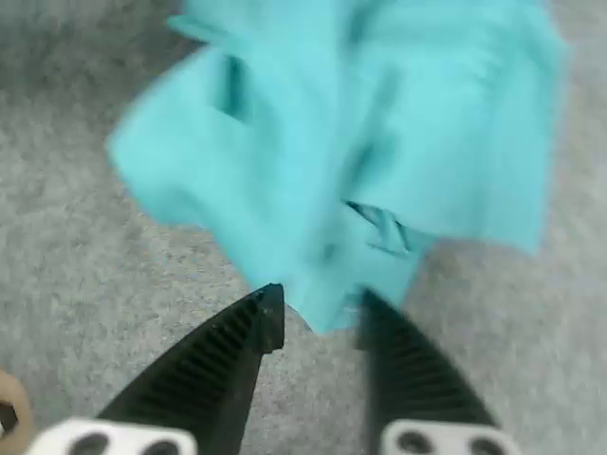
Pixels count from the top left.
Does the point at (302, 373) sit beyond the 50 cm mark from the camera? True or false?
Answer: false
Please compare the point at (284, 373) and the point at (119, 247) and say which is nearer to the camera. Answer in a sentence.
Answer: It looks like the point at (119, 247) is nearer.
How far away from the viewer does the point at (69, 394) sit, in cm? Answer in a sentence.
Answer: It's about 24.8 cm away.
Estimate the true distance between the point at (264, 368) and the point at (301, 361). [cm] Answer in a sentence.
Answer: The distance is about 2.3 cm.
Has the point at (301, 361) got more than 13 cm of space between it and the camera? True or false?
Answer: true
please estimate depth for the point at (271, 329)
[cm] Answer in a sentence.
Answer: Its depth is about 12.3 cm.
